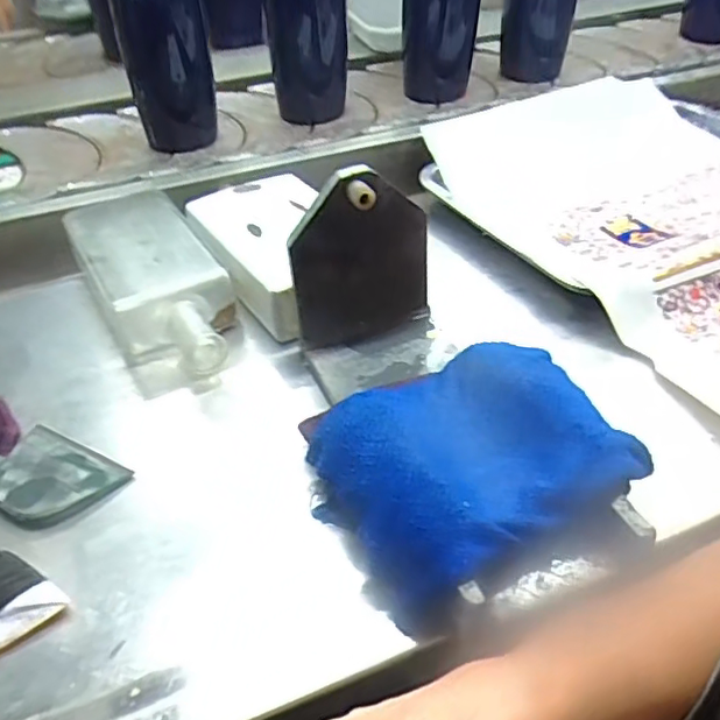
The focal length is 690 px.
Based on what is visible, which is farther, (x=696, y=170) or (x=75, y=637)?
(x=696, y=170)

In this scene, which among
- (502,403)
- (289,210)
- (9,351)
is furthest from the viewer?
(289,210)

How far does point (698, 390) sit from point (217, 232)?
0.378m

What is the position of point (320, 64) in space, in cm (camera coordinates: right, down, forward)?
(-4.2, -31.8, 73.8)

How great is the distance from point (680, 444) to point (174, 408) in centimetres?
34.4

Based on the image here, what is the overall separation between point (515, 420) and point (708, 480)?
15.2cm

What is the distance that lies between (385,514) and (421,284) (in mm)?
207

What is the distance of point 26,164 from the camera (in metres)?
0.725

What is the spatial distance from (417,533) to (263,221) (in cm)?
32.7

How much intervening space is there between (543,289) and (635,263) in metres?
0.076

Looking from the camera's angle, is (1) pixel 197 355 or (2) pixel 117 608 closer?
(2) pixel 117 608

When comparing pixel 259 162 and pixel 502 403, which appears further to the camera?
pixel 259 162

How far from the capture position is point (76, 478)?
16.21 inches

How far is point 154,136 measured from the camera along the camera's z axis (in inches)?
28.73

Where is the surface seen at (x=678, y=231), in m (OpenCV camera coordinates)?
(0.274, -0.111, 0.589)

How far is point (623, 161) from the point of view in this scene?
33.08 inches

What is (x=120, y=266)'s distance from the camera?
522 millimetres

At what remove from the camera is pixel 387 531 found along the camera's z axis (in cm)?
33.0

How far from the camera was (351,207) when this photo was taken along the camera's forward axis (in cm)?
44.1

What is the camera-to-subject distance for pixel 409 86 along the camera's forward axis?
2.729 feet

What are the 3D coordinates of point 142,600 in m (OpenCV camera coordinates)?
(-0.113, 0.126, 0.358)

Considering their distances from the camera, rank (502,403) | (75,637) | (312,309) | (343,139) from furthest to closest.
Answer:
(343,139), (312,309), (502,403), (75,637)

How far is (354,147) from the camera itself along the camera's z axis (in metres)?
0.725
